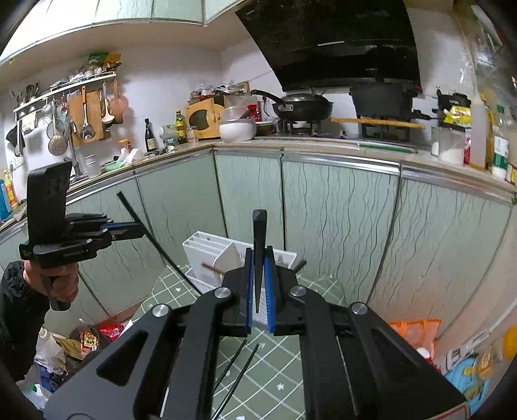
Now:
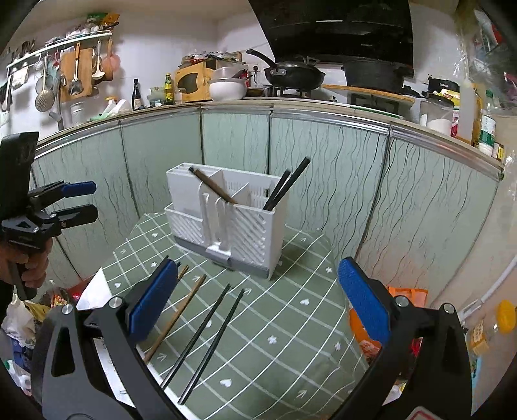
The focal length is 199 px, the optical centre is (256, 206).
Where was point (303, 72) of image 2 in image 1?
[311, 104]
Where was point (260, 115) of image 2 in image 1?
[272, 158]
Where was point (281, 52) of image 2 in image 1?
[287, 79]
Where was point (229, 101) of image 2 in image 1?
[240, 143]
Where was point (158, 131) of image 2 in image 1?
[173, 177]
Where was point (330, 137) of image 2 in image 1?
[341, 179]
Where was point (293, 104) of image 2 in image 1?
[303, 147]
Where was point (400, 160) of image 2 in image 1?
[412, 199]
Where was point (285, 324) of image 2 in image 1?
[292, 374]
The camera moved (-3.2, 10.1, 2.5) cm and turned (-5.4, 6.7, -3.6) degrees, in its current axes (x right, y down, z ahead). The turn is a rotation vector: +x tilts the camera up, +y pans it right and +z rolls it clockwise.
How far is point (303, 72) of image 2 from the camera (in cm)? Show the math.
Same point in image 1: (311, 104)
Lens distortion: too large to triangulate
Depth by eye ≈ 76.0 cm
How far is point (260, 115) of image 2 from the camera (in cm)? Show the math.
Same point in image 1: (272, 158)
Lens distortion: too large to triangulate
Depth by eye ≈ 74.4 cm
